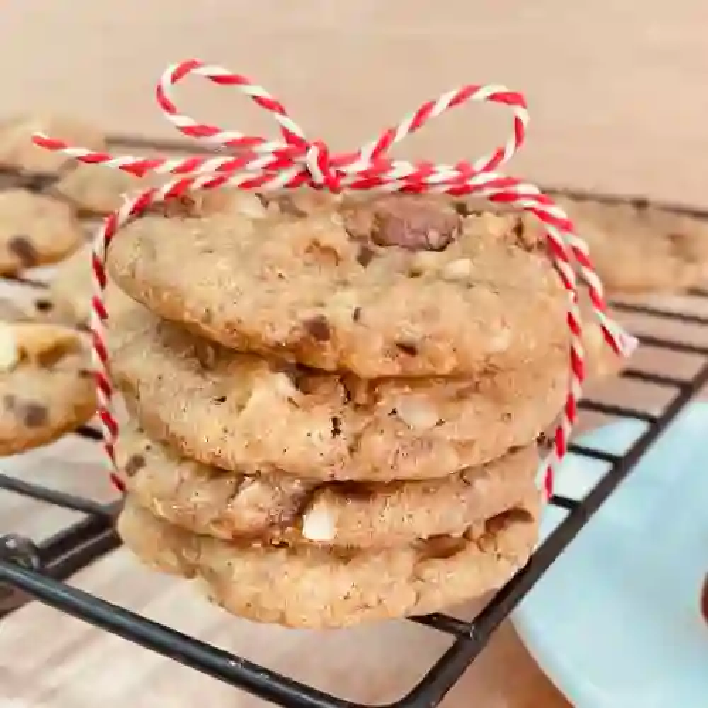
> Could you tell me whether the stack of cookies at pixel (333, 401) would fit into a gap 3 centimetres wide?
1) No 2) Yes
1)
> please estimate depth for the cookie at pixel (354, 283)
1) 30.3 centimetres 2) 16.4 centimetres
1)
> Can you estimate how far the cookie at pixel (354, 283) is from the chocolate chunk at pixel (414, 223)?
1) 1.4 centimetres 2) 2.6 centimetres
2)
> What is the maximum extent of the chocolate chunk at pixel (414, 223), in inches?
0.6 inches
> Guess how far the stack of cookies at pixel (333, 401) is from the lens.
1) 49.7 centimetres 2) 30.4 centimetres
2)
